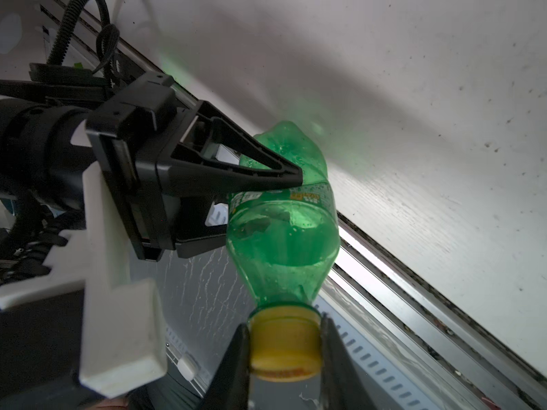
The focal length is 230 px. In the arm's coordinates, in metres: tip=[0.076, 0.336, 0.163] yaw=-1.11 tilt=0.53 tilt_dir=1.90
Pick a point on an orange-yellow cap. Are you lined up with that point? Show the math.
Orange-yellow cap: pixel (284, 351)
Where the gripper would land: (286, 333)
Gap right in the picture ≈ 0.005 m
Gap up in the picture ≈ 0.005 m (measured parallel to the ground, though from here the point appears below the landing spot)
Picture right, in the arm's axes = (cos(yaw), sin(yaw)) = (cos(-1.11), sin(-1.11)) = (0.445, -0.896)
Picture up, in the arm's axes = (-sin(yaw), cos(yaw)) = (0.896, 0.445)
Move = gap right · picture right + gap up · picture up = 0.005 · (0.445, -0.896) + 0.005 · (0.896, 0.445) = (0.007, -0.002) m
New position = tip + move = (0.076, 0.336) + (0.007, -0.002) = (0.083, 0.334) m
Distance to move = √(0.007² + (-0.002)²) = 0.007 m
Lined up (within 0.02 m)? 0.007 < 0.02, so yes
